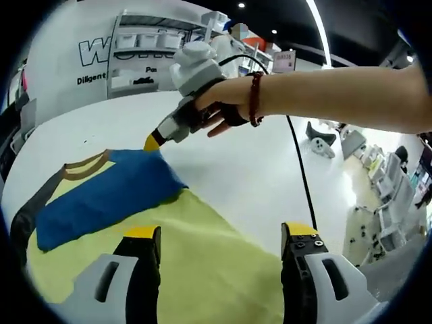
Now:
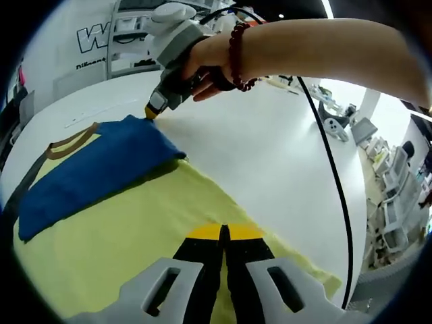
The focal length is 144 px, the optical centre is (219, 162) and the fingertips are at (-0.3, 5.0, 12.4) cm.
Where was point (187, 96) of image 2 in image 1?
[198, 129]
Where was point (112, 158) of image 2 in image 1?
[129, 185]
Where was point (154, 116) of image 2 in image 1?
[158, 146]
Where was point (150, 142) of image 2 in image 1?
[160, 173]
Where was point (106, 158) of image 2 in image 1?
[124, 185]
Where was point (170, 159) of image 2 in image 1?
[177, 189]
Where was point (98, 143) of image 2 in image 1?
[114, 170]
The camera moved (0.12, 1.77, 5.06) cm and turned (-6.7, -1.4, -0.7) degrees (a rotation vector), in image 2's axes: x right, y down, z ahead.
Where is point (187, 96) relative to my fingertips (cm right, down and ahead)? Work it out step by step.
Match in image 1: (198, 129)
Lens distortion: too large to triangulate
Estimated depth ~ 20.1 cm
Right of the camera ~ -4.8 cm
Down from the camera ~ -10.1 cm
Offset = (right, down, depth) - fingertips = (-4.8, -10.1, 20.1) - (-0.3, 5.0, 12.4) = (-4.5, -15.1, 7.7) cm
Would the fingertips close on that exact spot? no
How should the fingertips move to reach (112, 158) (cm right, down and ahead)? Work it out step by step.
Match in image 1: (129, 185)
Lens distortion: too large to triangulate
Estimated depth ~ 14.8 cm
Right of the camera ~ -13.9 cm
Down from the camera ~ -0.5 cm
Offset = (right, down, depth) - fingertips = (-13.9, -0.5, 14.8) - (-0.3, 5.0, 12.4) = (-13.6, -5.5, 2.4) cm
Would the fingertips close on that exact spot? no
